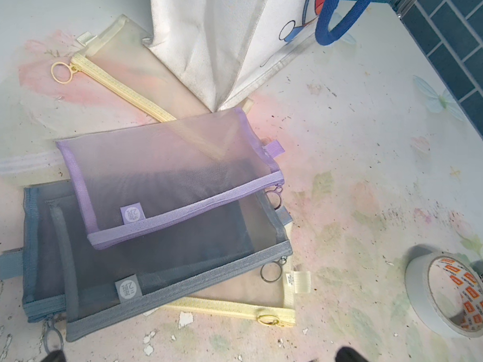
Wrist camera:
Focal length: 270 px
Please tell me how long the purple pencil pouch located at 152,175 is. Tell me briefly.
Maybe 22 centimetres.

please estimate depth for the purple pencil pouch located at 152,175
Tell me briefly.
Estimated at 31 centimetres.

